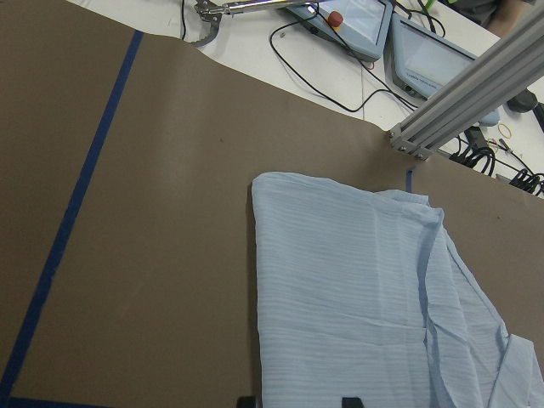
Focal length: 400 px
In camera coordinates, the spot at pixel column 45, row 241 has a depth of 33.2 cm.
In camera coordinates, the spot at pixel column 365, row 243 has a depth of 48.6 cm.
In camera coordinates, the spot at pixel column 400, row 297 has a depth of 47.2 cm.
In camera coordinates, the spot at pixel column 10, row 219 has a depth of 32.7 cm.
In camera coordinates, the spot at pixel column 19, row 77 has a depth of 38.1 cm.
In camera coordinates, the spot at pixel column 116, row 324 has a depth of 32.8 cm.
